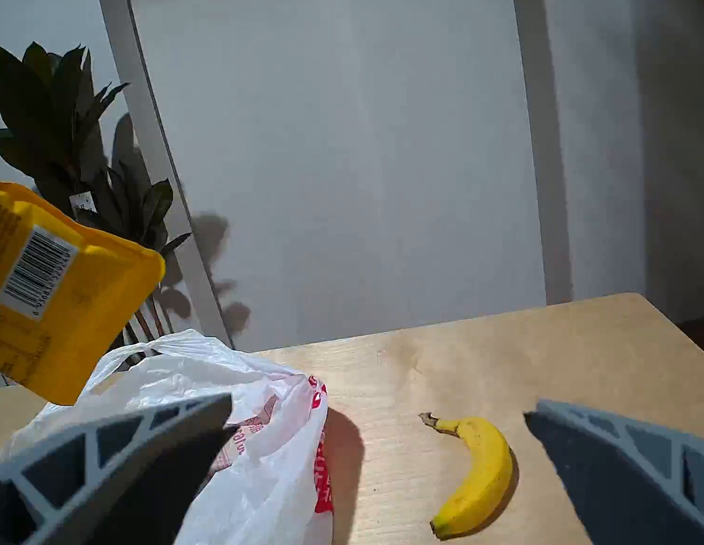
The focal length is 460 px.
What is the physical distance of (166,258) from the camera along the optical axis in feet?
5.520

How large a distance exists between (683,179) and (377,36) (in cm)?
128.8

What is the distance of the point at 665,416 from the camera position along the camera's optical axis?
386 millimetres

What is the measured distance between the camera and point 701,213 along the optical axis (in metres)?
1.641

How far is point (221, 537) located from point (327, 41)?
5.249 feet

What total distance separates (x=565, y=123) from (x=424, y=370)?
1.410m

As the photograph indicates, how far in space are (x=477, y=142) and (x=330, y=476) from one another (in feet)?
4.192

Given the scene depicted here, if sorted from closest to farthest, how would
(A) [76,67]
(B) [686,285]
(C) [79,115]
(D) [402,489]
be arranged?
(D) [402,489], (A) [76,67], (C) [79,115], (B) [686,285]

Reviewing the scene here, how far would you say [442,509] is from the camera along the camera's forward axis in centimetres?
33.8

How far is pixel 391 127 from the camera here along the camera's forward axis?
1475 mm

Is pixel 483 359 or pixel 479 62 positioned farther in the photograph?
pixel 479 62

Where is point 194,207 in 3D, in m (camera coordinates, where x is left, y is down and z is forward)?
(0.625, -0.255, 1.814)

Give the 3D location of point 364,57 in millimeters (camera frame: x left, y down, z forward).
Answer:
(-35, -678, 1411)

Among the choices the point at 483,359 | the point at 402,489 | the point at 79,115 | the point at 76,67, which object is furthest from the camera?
the point at 79,115

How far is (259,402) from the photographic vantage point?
46.6 cm

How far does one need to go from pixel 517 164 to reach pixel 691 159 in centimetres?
76.8

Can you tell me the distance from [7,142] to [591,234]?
2038 millimetres

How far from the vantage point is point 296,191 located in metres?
1.750

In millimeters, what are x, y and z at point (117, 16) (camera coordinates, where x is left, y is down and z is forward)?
(821, -883, 1489)

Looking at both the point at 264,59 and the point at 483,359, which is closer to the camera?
the point at 483,359

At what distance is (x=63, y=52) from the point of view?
4.782 feet

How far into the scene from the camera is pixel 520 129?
1.435m

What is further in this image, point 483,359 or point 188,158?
point 188,158
